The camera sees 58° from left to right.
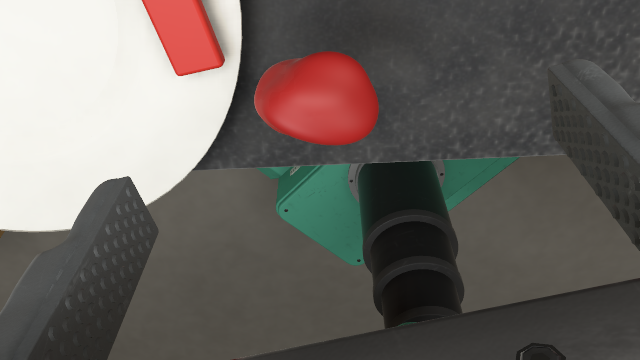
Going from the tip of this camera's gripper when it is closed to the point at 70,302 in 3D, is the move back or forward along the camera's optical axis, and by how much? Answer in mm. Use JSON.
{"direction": "back", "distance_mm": 36}

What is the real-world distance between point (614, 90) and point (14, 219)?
1.403 feet

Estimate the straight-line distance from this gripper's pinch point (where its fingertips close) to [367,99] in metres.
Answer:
0.164

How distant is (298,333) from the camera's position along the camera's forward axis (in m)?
1.813

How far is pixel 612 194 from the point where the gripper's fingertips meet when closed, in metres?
0.067

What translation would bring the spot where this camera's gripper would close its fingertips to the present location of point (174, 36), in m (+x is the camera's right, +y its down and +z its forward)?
(-0.090, -0.078, 0.183)

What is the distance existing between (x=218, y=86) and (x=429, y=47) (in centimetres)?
13.8

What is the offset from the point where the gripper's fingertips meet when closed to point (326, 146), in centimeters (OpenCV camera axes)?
(0.0, -1.8, 26.0)

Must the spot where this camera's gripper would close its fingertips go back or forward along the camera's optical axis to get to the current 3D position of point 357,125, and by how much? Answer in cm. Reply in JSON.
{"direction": "forward", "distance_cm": 15.5}

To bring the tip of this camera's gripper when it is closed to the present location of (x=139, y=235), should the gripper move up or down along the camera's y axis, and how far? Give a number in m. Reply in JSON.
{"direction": "down", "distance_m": 0.021}

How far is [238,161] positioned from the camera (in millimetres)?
420

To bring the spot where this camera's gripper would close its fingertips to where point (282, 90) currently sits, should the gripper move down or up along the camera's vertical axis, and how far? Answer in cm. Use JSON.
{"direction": "up", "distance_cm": 4.0}

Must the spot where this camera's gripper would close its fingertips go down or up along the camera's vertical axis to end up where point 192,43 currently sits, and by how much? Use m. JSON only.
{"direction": "up", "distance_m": 0.074}

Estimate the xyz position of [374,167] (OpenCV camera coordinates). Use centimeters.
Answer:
(10.4, -2.4, 108.8)

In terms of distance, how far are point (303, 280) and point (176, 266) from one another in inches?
14.51

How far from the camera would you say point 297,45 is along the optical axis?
1.210 ft

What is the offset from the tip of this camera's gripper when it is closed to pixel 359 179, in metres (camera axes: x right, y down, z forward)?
(0.074, 0.006, 0.976)

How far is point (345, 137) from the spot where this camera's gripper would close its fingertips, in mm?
155

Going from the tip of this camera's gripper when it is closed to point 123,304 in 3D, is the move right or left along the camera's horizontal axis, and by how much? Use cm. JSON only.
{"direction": "left", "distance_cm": 5.1}

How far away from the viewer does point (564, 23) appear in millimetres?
360
